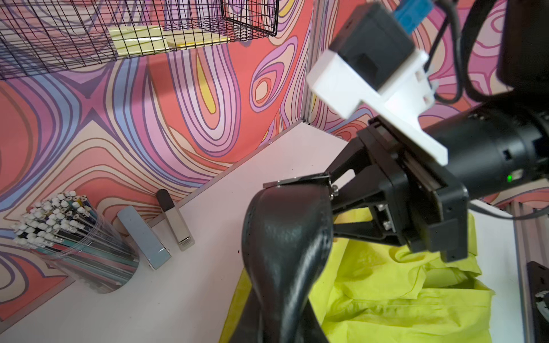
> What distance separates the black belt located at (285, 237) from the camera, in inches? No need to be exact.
About 3 inches from the camera.
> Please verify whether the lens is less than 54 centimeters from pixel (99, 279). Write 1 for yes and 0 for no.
1
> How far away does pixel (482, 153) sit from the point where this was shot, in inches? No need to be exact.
5 inches.
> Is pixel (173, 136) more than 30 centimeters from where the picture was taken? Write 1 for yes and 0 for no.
1
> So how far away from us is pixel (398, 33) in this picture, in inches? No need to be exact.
3 inches or so.
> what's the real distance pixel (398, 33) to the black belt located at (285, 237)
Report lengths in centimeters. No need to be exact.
10 centimeters
